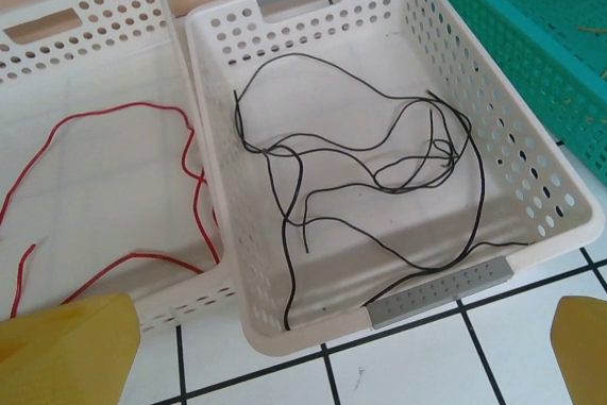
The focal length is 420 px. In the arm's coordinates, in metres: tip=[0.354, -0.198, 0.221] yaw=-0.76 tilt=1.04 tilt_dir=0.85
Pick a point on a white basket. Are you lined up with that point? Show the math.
White basket: pixel (393, 30)
Going straight down, the gripper lands at: (367, 394)
Gap right in the picture ~ 0.039 m
Gap up in the picture ~ 0.327 m
Picture right, in the arm's axes = (cos(yaw), sin(yaw)) = (cos(-0.76), sin(-0.76)) = (0.725, -0.689)
Picture up, in the arm's axes = (-sin(yaw), cos(yaw)) = (0.689, 0.725)
Move = gap right * picture right + gap up * picture up = 0.039 * (0.725, -0.689) + 0.327 * (0.689, 0.725) = (0.254, 0.210) m
Target = tip + move = (0.354, -0.198) + (0.254, 0.210) = (0.608, 0.012) m
Length of the move = sqrt(0.254**2 + 0.210**2) = 0.330 m
Lined up (within 0.02 m)? 0.330 >= 0.02, so no
